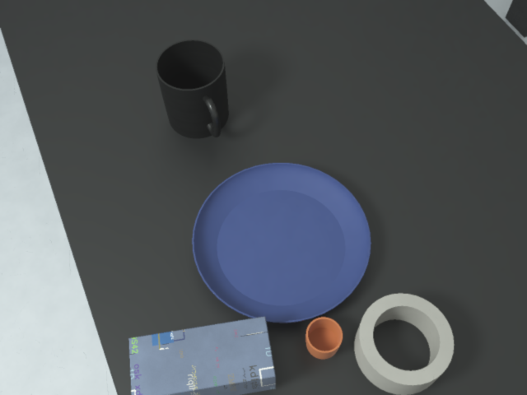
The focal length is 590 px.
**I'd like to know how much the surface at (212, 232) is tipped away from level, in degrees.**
about 26 deg

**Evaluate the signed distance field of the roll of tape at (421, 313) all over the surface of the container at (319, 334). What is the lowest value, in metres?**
about 0.02 m

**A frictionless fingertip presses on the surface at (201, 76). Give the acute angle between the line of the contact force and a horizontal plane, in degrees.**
about 1 deg

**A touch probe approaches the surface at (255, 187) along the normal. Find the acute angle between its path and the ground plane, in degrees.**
about 63 deg

